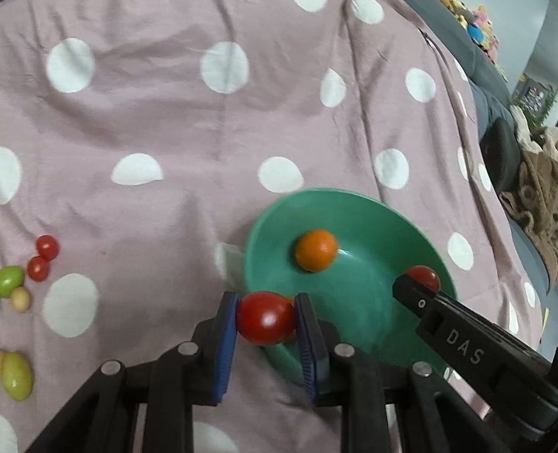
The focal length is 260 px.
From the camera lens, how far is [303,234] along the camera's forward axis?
277 millimetres

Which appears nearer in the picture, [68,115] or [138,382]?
[138,382]

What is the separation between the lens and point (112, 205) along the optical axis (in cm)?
24.5

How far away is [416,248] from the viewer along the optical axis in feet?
0.849

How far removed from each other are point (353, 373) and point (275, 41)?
374mm

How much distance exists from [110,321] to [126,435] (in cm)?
19.0

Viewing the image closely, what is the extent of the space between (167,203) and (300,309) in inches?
8.67

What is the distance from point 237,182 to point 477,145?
2.035 feet

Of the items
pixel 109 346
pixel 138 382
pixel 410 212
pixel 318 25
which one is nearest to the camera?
pixel 138 382

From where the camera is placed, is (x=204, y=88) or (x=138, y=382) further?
(x=204, y=88)

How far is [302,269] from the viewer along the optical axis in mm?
278

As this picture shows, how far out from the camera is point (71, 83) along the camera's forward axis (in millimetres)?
193

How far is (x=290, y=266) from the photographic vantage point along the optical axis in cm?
27.5

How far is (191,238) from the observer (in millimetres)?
247

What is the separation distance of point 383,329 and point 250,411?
0.169 meters

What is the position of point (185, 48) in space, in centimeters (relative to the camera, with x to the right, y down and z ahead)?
(-11.0, -21.7, 24.3)

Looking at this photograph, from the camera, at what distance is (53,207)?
213mm

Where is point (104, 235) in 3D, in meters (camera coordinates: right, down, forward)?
(-0.193, 0.009, 0.241)

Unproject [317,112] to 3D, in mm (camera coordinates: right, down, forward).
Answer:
(67, -194, 407)

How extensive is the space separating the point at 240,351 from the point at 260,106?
12.73 inches

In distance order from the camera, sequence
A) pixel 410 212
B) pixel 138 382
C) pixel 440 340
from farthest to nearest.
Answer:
pixel 410 212, pixel 440 340, pixel 138 382

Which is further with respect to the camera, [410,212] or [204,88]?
[410,212]

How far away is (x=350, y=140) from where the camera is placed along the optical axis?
42.0 cm
